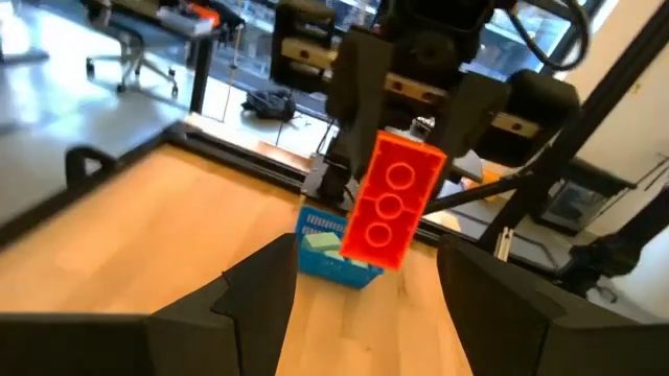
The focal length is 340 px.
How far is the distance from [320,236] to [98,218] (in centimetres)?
33.5

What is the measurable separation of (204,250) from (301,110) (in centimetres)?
288.6

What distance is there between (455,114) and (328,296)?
0.402 metres

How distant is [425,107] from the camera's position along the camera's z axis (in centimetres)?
22.4

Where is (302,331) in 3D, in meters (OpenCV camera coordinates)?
(-0.048, 0.192, 0.461)

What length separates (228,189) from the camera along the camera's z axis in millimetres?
656

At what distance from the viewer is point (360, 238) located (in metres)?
0.153

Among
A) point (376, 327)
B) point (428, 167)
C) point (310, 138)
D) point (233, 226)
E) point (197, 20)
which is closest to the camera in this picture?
point (428, 167)

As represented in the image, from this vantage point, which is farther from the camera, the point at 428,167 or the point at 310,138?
the point at 310,138

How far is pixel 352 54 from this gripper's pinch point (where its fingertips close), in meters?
0.134

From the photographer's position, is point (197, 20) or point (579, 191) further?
point (579, 191)

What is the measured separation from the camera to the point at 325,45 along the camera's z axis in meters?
0.227

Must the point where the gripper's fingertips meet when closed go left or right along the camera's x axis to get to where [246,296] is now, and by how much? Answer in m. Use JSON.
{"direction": "left", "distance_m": 0.028}

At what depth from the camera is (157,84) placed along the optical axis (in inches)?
113.63

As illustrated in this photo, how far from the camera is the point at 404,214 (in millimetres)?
150

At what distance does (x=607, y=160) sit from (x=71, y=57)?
4572 millimetres

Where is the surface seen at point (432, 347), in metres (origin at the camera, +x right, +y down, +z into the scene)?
(0.147, 0.242, 0.521)

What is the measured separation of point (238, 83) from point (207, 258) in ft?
10.055

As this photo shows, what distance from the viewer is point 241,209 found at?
0.625 m

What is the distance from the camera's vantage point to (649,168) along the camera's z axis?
2.917 metres

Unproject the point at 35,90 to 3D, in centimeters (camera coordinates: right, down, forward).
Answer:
(-197.9, -66.0, 218.7)

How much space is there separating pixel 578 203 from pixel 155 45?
3.916 m

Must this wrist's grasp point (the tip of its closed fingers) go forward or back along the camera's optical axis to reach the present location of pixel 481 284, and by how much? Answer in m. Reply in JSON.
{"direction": "back", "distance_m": 0.031}

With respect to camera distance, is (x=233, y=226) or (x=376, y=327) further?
(x=233, y=226)

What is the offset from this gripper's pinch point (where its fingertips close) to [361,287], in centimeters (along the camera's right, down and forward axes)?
(2.9, 14.1, 45.1)

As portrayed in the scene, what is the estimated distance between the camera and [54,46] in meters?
2.750

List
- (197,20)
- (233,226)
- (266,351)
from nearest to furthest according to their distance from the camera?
(266,351)
(233,226)
(197,20)
